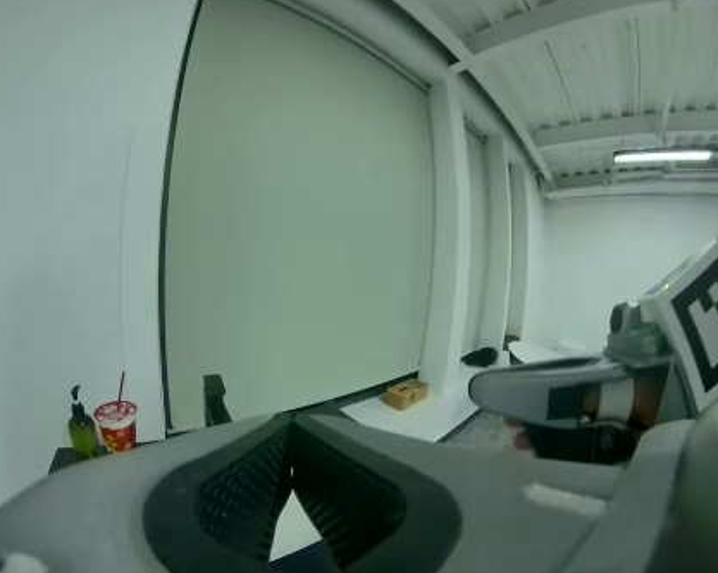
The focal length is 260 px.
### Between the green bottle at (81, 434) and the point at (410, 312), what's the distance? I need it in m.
1.51 m

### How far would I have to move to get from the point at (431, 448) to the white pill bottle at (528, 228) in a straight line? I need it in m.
no white pill bottle visible

